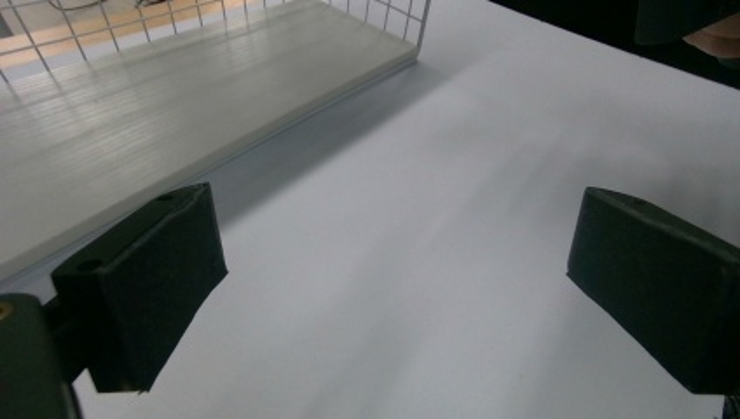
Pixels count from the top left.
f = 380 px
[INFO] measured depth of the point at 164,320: 7 centimeters
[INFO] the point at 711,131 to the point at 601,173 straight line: 16 centimeters
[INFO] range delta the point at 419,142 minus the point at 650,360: 10 centimeters
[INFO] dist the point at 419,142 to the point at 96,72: 25 centimeters
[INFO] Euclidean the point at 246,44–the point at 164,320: 32 centimeters
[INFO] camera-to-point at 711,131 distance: 35 centimeters
